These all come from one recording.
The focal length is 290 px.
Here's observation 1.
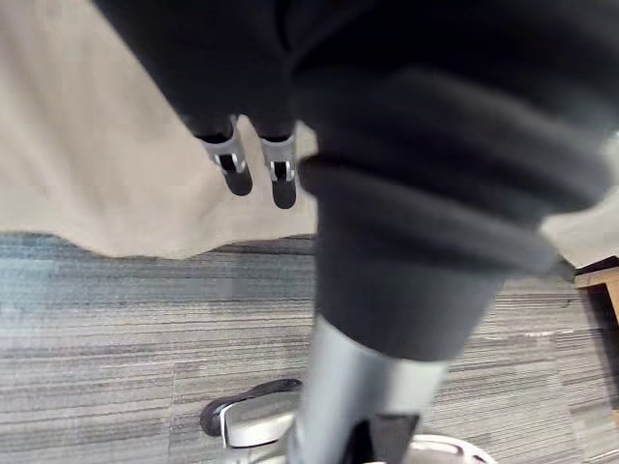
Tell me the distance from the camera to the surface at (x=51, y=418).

approx. 46.9 cm

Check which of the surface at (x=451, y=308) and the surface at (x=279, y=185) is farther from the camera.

the surface at (x=279, y=185)

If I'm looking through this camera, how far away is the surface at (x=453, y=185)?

approx. 5.2 cm

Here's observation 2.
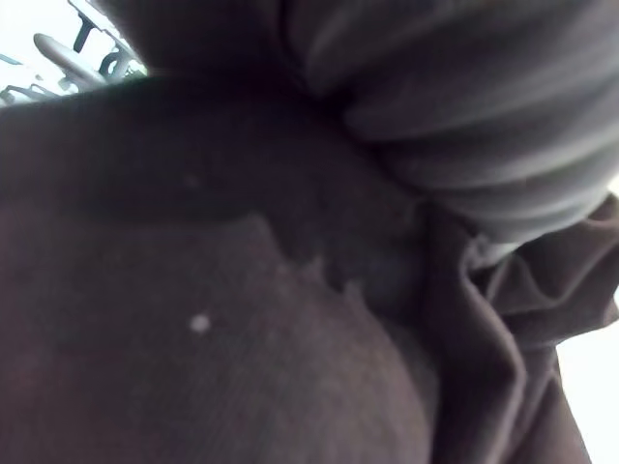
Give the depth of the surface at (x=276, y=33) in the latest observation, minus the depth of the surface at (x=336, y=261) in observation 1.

-2.5 cm

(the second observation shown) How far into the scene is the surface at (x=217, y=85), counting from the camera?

approx. 6.4 cm

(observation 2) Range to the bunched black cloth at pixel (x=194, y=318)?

approx. 5.1 cm

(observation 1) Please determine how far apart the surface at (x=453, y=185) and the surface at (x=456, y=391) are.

approx. 81.6 cm

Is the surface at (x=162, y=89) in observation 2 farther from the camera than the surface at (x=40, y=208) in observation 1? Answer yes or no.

no

